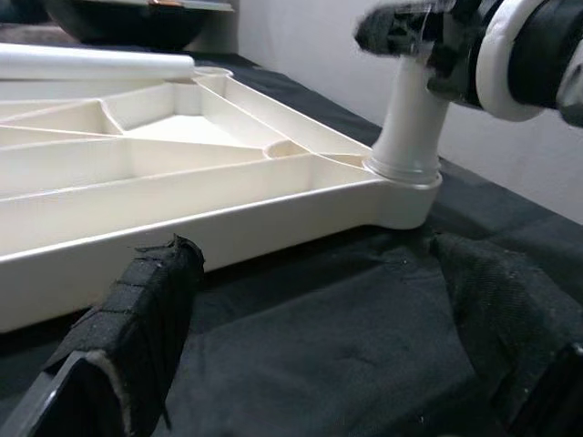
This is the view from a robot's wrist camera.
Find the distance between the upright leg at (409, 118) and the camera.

24.9 cm

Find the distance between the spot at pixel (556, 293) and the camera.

6.7 cm

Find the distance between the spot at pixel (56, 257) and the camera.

15.5 cm

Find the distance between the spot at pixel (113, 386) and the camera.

6.0 cm

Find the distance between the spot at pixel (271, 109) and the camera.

40.1 cm

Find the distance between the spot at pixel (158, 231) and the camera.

16.6 cm

